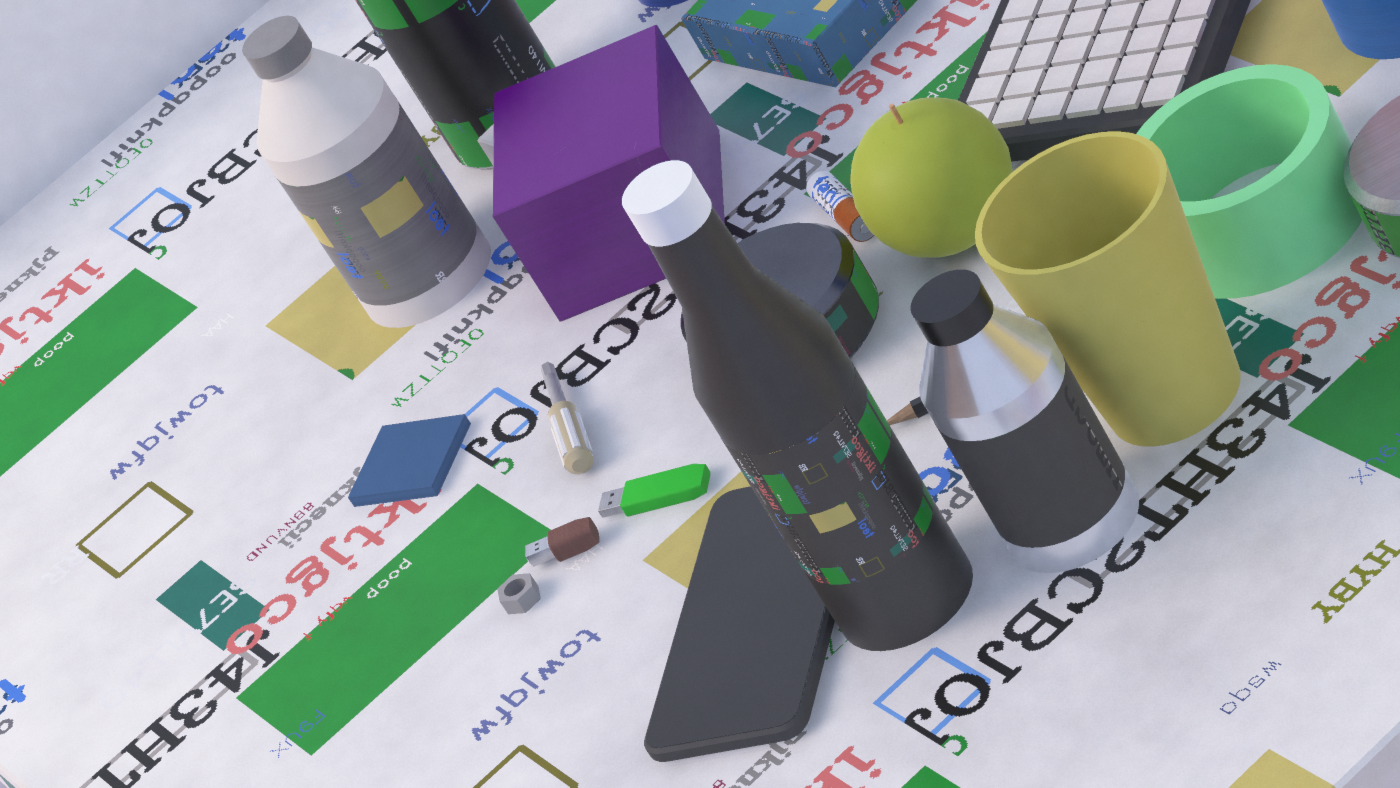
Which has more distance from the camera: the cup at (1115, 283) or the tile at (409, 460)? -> tile
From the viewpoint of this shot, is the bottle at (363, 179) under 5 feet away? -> no
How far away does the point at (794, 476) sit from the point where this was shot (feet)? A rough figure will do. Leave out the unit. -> 6
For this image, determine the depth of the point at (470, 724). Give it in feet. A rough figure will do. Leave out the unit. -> 6
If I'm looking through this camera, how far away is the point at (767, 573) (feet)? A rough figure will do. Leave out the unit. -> 6
